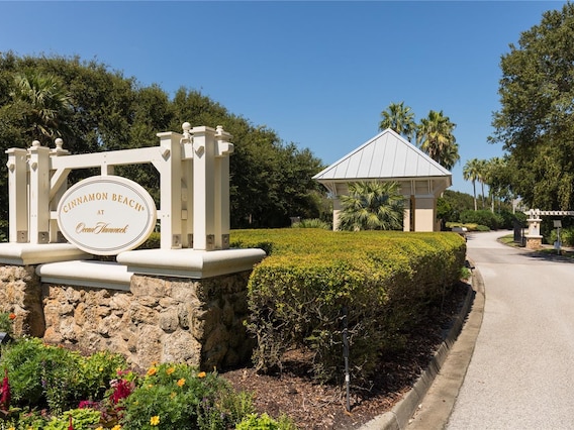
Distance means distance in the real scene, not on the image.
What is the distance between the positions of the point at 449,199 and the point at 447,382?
6087cm

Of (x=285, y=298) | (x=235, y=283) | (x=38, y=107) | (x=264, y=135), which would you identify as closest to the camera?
(x=285, y=298)

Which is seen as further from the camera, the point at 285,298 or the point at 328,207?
the point at 328,207

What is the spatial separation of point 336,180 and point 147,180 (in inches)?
402

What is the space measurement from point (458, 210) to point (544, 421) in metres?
62.0

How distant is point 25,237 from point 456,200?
7598 centimetres

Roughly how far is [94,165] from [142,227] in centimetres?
123

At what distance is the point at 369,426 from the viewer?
3192mm

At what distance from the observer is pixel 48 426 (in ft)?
9.50

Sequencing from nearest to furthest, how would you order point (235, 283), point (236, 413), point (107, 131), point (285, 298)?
1. point (236, 413)
2. point (285, 298)
3. point (235, 283)
4. point (107, 131)

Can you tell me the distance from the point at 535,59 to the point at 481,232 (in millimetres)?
34022

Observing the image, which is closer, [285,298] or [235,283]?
[285,298]

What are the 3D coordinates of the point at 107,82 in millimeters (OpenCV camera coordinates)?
(-10087, -7474, 23395)

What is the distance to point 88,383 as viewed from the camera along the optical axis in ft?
12.0

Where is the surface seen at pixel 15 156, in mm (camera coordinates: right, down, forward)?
(-3771, -808, 5773)

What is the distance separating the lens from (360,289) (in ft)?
11.4

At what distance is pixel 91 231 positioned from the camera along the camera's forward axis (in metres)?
5.26

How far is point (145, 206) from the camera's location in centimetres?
483

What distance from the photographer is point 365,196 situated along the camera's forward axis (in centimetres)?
1309

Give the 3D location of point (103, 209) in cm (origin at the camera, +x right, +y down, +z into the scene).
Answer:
(-226, -7, 513)

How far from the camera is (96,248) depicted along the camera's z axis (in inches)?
206

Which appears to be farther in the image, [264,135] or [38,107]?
[264,135]

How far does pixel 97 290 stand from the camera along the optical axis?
4937mm
